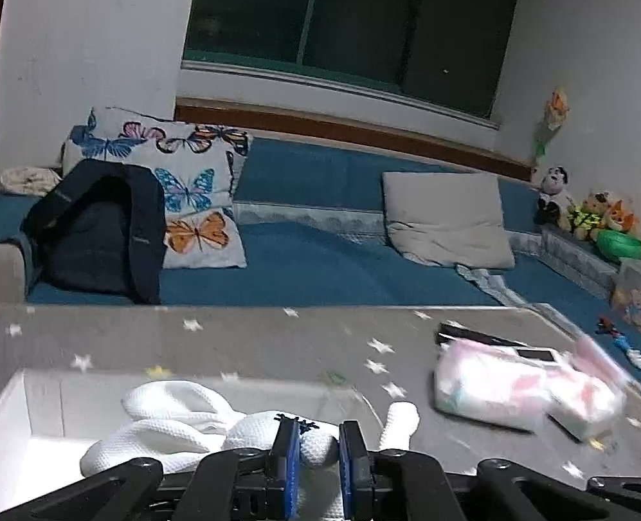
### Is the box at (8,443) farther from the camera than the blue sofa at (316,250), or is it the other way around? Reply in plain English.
In this photo, of the box at (8,443) and the blue sofa at (316,250), the more distant one is the blue sofa.

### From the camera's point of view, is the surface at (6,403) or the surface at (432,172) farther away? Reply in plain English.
Out of the surface at (432,172) and the surface at (6,403), the one further from the camera is the surface at (432,172).

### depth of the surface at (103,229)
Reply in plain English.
The distance between the lens and the surface at (103,229) is 1191 millimeters.

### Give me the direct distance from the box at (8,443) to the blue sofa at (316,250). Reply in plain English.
The segment joining the box at (8,443) and the blue sofa at (316,250) has a length of 1555 millimeters.

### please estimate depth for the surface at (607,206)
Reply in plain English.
The z-distance from the camera to the surface at (607,206) is 2112 millimeters.

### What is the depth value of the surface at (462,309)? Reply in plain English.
The camera sees the surface at (462,309) at a depth of 758 millimeters.

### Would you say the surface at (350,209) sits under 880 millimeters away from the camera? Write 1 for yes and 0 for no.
0

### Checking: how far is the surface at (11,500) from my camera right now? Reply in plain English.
The range from the camera to the surface at (11,500) is 260 millimeters.

